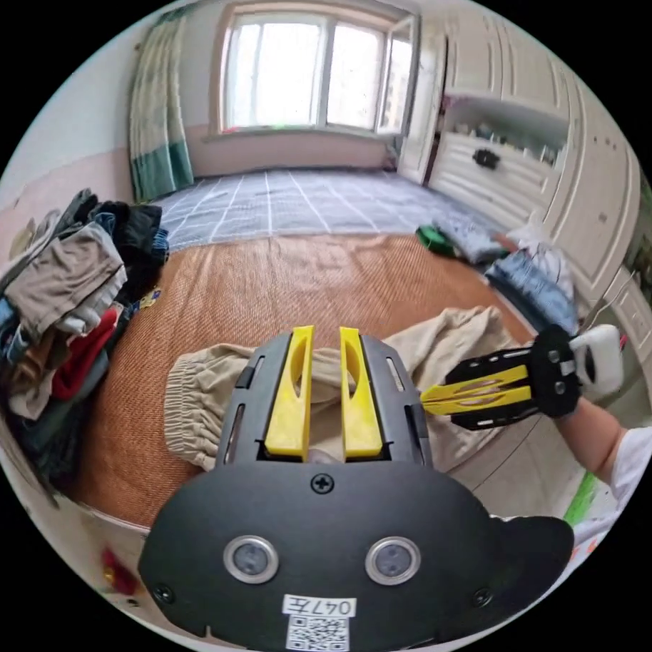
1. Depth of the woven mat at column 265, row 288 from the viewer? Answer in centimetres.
About 79.8 cm.
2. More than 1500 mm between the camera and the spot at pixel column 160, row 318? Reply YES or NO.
NO
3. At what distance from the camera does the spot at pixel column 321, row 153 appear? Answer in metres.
2.839 m, roughly.
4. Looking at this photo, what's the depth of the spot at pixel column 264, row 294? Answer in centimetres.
It's 77.4 cm away.
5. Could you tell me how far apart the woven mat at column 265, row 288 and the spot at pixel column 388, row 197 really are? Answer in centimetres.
Around 206.0 cm.
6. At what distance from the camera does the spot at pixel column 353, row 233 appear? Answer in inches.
Approximately 48.3 in.
